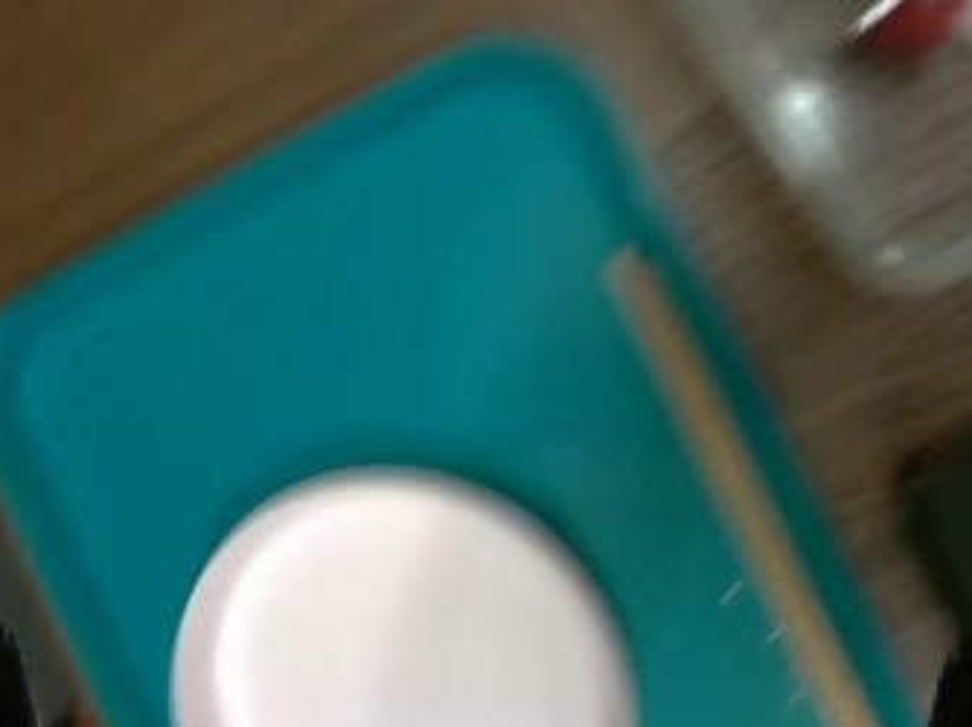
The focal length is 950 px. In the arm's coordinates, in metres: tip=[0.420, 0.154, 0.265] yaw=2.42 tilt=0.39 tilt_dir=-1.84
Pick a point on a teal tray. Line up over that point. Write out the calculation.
Teal tray: at (353, 312)
Going straight down, the gripper lands at: (610, 370)
Offset right in the picture ≈ -0.105 m
Offset up in the picture ≈ 0.022 m
Picture right, in the arm's axes = (cos(yaw), sin(yaw)) = (cos(2.42), sin(2.42)) = (-0.751, 0.661)
Picture up, in the arm's axes = (-sin(yaw), cos(yaw)) = (-0.661, -0.751)
Move = offset right × picture right + offset up × picture up = -0.105 × (-0.751, 0.661) + 0.022 × (-0.661, -0.751) = (0.064, -0.086) m
Target = tip + move = (0.420, 0.154) + (0.064, -0.086) = (0.484, 0.068) m
Distance to move = √(0.064² + (-0.086)²) = 0.107 m
Lined up to begin with (within 0.02 m)? 0.107 ≥ 0.02, so no
